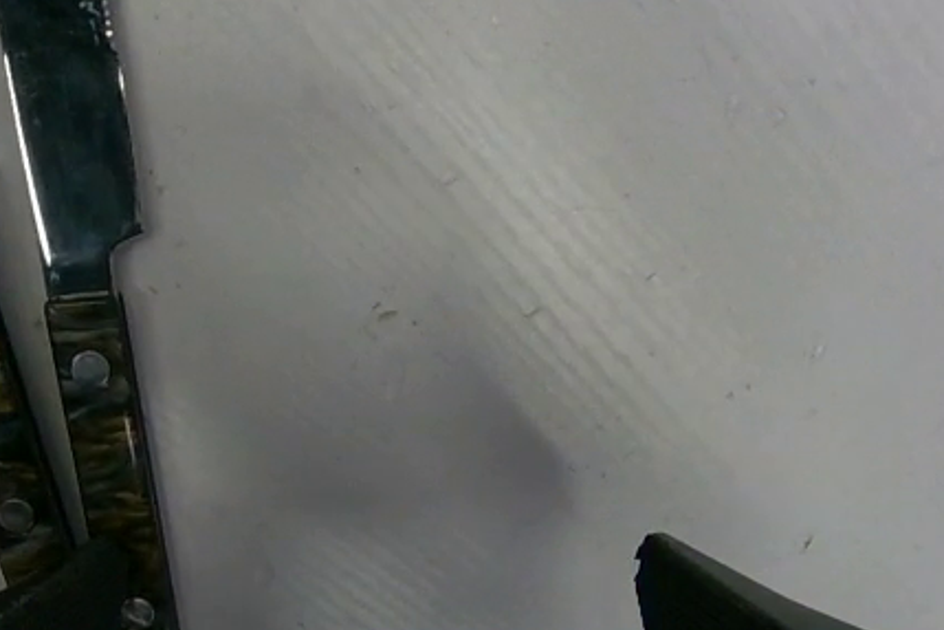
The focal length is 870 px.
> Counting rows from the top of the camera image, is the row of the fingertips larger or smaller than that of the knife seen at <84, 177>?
larger
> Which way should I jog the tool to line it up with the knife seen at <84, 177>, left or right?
left
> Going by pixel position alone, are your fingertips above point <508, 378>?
no
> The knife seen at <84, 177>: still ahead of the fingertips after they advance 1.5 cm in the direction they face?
yes
